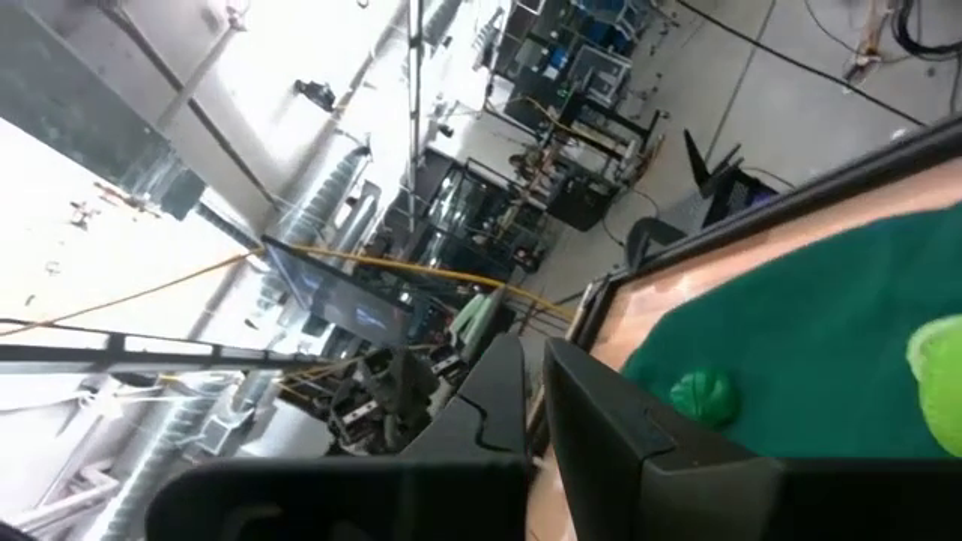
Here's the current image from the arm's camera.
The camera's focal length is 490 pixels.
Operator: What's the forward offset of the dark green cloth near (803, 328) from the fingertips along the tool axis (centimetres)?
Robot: 21.9 centimetres
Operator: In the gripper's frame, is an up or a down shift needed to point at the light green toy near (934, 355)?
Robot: down
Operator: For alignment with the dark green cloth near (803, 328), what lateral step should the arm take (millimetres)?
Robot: 225 millimetres to the right
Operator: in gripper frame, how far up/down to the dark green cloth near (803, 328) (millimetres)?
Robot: 105 millimetres down
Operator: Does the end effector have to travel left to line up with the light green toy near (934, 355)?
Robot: no
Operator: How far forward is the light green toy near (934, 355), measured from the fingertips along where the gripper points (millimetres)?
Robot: 95 millimetres
